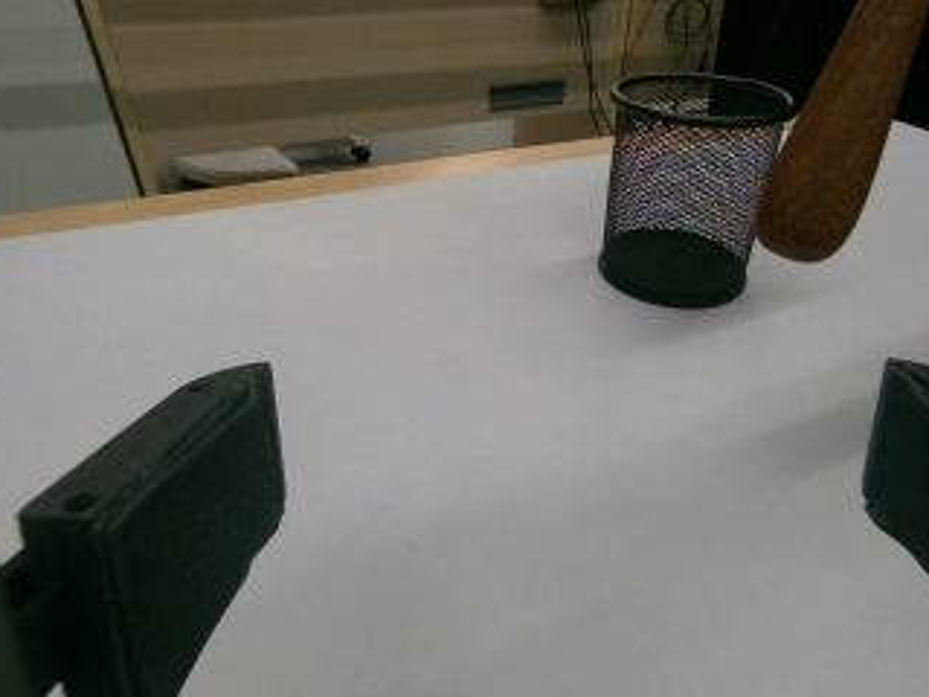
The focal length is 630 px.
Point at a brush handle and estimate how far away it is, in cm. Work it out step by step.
Pixel: (814, 196)
Edge pixels: (801, 110), (887, 138)
Size in the image = √((887 - 801)² + (138 - 110)²) = 90 px
Real size ≈ 2.6 cm
Depth = focal length · real size / size in the image = 630 · 2.6 / 90 = 18.2 cm
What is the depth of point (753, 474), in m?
0.236
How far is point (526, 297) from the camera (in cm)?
33.6
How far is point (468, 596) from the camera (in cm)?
19.3
